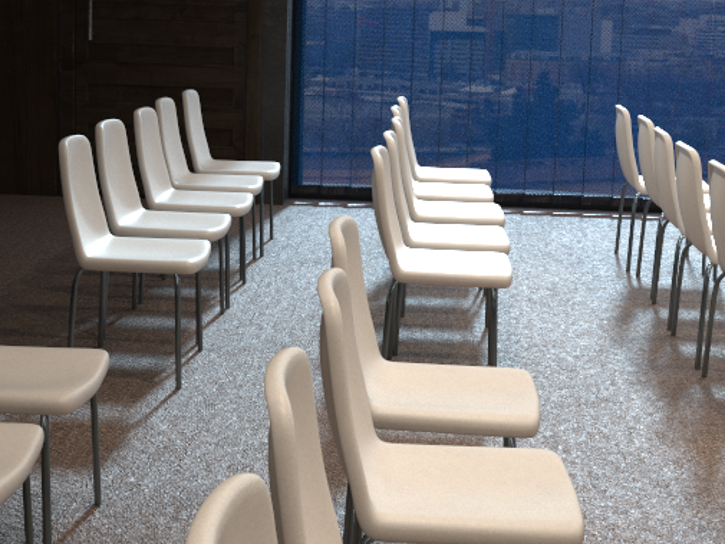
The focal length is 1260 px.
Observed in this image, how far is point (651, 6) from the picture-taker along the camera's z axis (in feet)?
28.0

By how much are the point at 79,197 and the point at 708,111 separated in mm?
5163

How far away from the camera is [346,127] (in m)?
8.84

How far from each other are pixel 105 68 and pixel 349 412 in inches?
261

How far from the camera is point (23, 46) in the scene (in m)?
8.59

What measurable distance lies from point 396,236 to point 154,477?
153 centimetres

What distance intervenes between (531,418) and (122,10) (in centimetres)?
623

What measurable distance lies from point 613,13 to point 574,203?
1348 millimetres

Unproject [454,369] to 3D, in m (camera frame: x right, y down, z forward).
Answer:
(0.25, 0.26, 3.46)

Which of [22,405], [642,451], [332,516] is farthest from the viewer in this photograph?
[642,451]

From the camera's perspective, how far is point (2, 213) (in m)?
8.12

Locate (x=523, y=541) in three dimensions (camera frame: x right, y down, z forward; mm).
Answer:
(309, 514, 2471)

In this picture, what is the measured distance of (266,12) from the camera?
333 inches

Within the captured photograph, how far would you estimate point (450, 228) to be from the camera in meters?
5.53

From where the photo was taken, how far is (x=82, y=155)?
493 cm

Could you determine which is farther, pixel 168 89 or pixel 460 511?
pixel 168 89

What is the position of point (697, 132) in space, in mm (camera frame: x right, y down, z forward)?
(2328, -972, 8696)

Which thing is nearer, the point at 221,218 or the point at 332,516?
the point at 332,516

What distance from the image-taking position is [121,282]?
637cm

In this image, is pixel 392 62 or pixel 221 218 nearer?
pixel 221 218

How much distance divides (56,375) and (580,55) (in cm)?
602

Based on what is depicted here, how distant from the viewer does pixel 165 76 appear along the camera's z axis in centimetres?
862

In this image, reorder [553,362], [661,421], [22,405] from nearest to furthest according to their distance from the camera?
[22,405] < [661,421] < [553,362]
